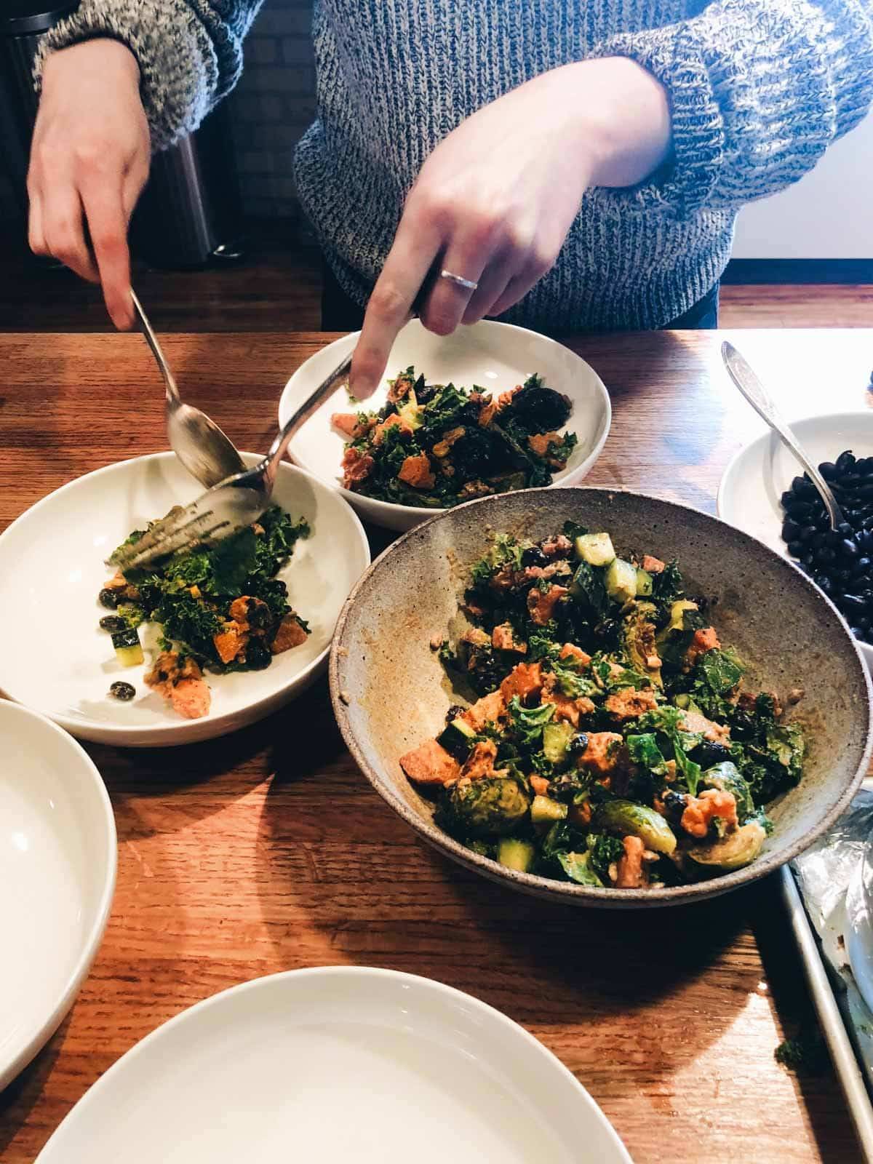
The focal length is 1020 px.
farther of the roasted brussels sprout near (484, 807) and the shallow white bowl near (442, 366): The shallow white bowl.
distance camera to the second silver spoon near (191, 425): 61.4 cm.
the spoon in black bean bowl near (778, 426) depth from viewpoint: 63.6 cm.
the roasted brussels sprout near (484, 807) measured length: 3.9 cm.
the roasted brussels sprout near (484, 807)_width: 2.5 cm.
